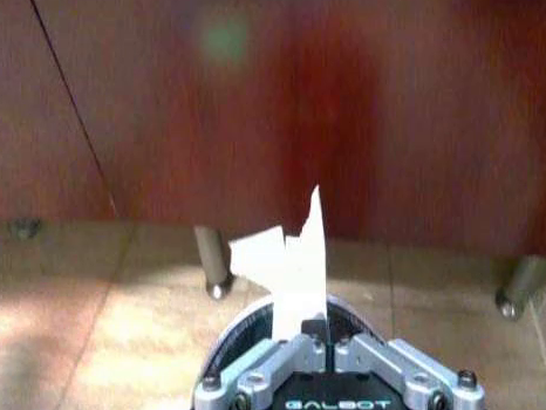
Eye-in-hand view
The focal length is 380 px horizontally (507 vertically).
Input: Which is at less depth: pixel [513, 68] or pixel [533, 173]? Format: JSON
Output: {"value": "pixel [513, 68]"}
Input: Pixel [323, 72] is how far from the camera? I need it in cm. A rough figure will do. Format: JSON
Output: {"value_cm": 48}
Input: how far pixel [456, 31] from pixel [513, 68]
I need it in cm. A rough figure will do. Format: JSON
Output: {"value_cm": 8}
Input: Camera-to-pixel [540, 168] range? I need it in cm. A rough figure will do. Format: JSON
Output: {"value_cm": 51}
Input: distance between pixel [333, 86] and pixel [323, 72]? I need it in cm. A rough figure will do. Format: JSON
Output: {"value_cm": 2}
